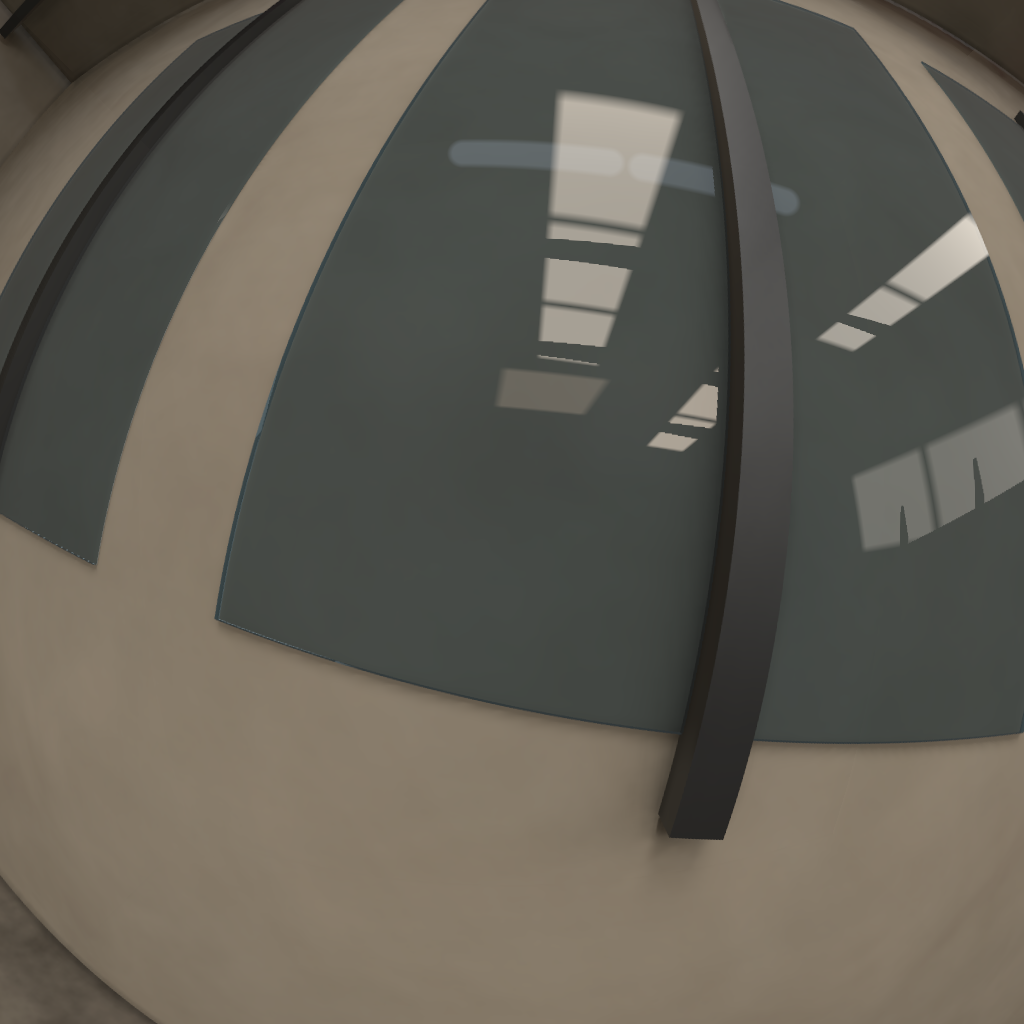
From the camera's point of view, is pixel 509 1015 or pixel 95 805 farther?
pixel 95 805

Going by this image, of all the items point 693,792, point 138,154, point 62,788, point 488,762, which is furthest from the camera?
point 138,154

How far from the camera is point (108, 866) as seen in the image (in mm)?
462

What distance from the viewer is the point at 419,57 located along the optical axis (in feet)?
2.348

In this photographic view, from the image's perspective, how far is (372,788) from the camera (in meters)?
0.467

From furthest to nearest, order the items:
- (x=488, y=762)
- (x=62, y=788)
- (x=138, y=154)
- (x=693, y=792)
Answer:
1. (x=138, y=154)
2. (x=62, y=788)
3. (x=488, y=762)
4. (x=693, y=792)

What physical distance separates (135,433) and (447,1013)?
0.995 m

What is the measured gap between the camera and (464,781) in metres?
0.461

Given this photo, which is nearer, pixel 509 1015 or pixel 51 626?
pixel 509 1015

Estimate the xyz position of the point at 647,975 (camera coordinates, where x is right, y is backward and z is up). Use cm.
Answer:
(17.5, -38.5, -59.9)

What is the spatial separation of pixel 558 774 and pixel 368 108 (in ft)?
3.837

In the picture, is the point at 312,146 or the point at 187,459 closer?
the point at 187,459

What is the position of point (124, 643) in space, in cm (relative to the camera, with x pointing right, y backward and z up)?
(-58.4, -52.8, -19.8)

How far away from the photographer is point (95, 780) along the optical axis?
19.42 inches

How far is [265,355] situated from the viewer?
0.581m

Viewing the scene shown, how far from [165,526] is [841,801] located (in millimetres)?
971

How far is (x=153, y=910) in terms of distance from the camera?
0.443m

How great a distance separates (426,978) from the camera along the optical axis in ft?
1.338

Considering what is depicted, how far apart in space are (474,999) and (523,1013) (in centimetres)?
7.1

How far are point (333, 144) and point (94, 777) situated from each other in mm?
1224

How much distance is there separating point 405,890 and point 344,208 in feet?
3.201

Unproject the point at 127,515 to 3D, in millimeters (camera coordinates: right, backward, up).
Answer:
(-592, -564, -5)

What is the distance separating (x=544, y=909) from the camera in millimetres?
421
